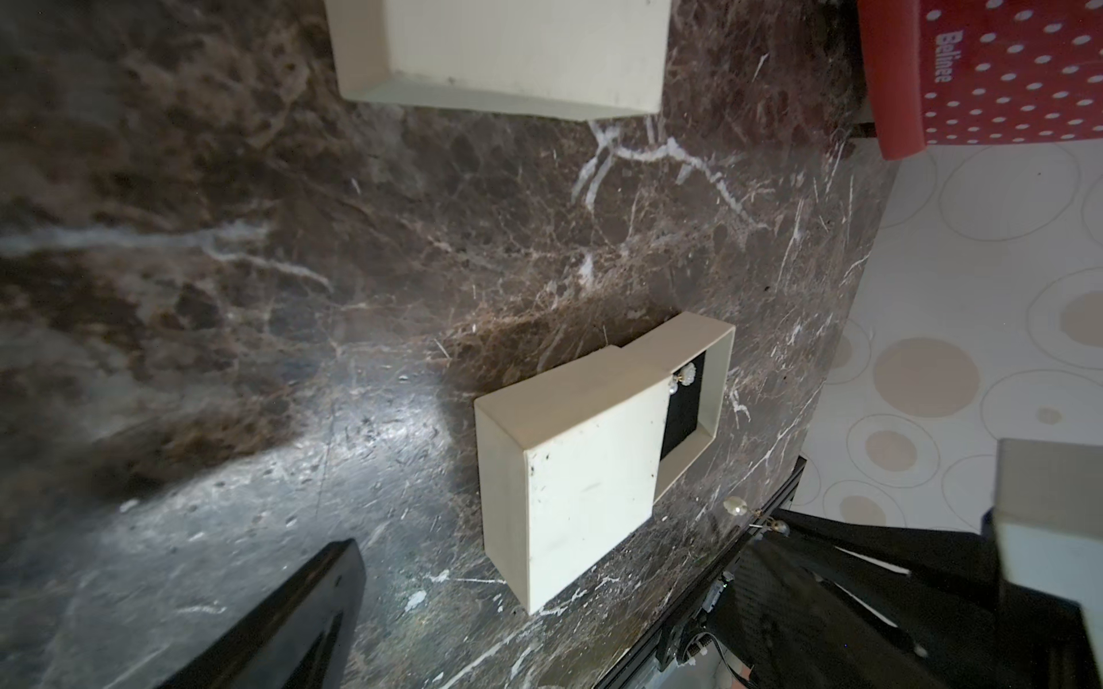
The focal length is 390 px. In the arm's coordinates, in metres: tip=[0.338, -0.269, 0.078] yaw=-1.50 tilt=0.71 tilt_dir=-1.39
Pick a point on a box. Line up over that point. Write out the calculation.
Box: at (565, 58)
Spot straight below the gripper: (428, 436)
Error right in the picture ≈ 0.029 m
Error up in the picture ≈ 0.106 m
Picture right, in the arm's axes = (cos(yaw), sin(yaw)) = (cos(-1.50), sin(-1.50)) = (0.071, -0.997)
Picture up, in the arm's axes = (-sin(yaw), cos(yaw)) = (0.997, 0.071)
Move = error right × picture right + error up × picture up = 0.029 × (0.071, -0.997) + 0.106 × (0.997, 0.071) = (0.108, -0.021) m
Goal = tip + move = (0.338, -0.269) + (0.108, -0.021) = (0.446, -0.290) m
Distance to move = √(0.108² + (-0.021)²) = 0.110 m
Already lined up (within 0.02 m)? 0.110 ≥ 0.02, so no
